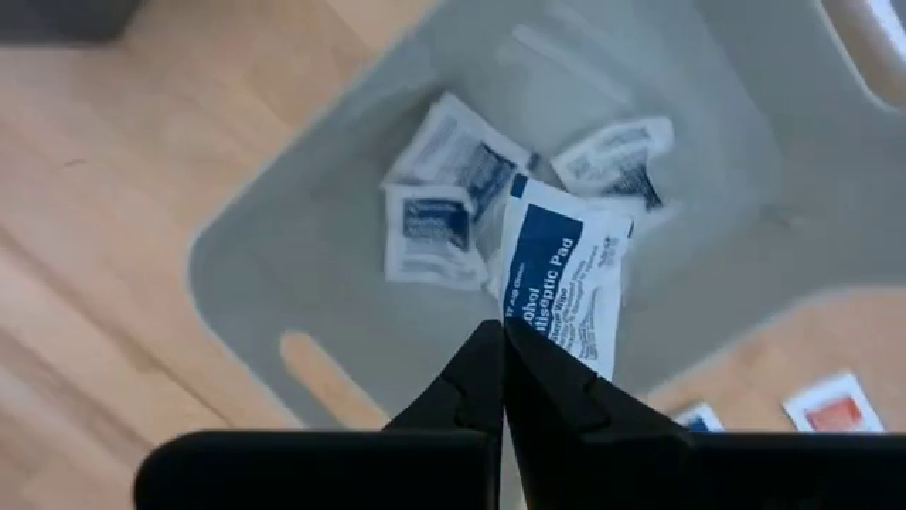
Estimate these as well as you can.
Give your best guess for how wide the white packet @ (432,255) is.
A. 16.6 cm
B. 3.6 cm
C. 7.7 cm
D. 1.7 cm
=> B.
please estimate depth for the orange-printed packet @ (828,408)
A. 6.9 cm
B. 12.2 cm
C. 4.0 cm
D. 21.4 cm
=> D.
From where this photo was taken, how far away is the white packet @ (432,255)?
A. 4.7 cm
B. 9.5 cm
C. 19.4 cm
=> C.
